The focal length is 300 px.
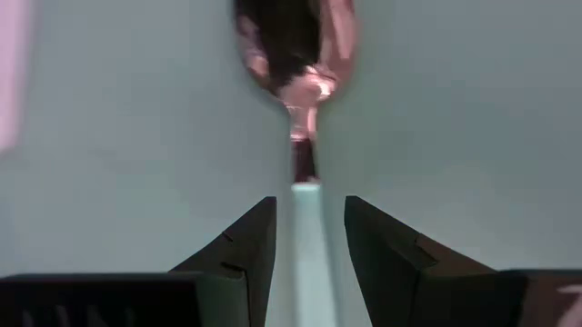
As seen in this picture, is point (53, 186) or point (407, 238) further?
point (53, 186)

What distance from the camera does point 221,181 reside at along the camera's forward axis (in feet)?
0.417

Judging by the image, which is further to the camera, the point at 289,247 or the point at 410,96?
the point at 289,247

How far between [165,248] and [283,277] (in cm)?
6.2

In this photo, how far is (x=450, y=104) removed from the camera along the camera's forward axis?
9.5 centimetres

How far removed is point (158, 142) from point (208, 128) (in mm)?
26

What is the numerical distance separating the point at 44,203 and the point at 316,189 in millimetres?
152

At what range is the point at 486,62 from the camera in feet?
0.292

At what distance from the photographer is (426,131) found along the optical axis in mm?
100

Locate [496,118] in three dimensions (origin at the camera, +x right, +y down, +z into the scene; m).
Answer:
(0.066, -0.015, 0.094)

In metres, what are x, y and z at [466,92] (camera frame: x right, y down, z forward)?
(0.056, -0.023, 0.093)

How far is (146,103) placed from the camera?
4.82 inches

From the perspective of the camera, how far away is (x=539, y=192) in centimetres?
9.8

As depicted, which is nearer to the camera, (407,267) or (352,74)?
(407,267)

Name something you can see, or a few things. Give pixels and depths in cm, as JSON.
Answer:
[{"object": "teal handle", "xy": [309, 237], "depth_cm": 12.5}, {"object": "silver spoon", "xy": [296, 45], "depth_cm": 9.8}]

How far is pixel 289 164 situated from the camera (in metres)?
0.117

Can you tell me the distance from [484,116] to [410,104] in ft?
0.076

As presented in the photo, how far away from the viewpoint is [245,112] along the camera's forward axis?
0.372 ft
